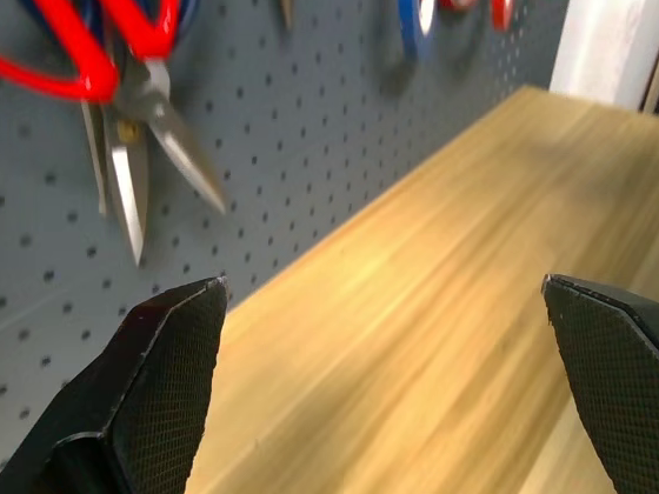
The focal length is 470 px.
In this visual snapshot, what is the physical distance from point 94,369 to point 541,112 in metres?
0.624

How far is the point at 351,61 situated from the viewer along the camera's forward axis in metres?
0.353

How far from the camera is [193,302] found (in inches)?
3.36

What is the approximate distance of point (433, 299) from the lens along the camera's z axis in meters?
0.358

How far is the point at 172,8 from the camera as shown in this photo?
18.1 centimetres

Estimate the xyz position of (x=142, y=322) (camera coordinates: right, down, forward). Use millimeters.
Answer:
(-30, 12, 74)

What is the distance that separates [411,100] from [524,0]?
0.748ft

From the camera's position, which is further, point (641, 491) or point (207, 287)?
point (207, 287)

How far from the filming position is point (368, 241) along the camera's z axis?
0.415 metres

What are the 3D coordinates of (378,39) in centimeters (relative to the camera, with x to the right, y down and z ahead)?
(3.8, -16.4, 36.5)

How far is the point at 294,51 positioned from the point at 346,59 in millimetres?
54

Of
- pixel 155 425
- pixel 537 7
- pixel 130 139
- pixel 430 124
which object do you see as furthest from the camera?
pixel 537 7

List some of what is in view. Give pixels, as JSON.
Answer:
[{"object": "scissors", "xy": [100, 34]}]

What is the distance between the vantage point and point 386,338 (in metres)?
0.334

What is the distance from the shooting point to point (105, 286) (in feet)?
0.901

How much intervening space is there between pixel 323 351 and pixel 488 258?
0.165 m

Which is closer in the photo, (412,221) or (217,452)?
(217,452)

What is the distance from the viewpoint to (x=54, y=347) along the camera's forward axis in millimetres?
268
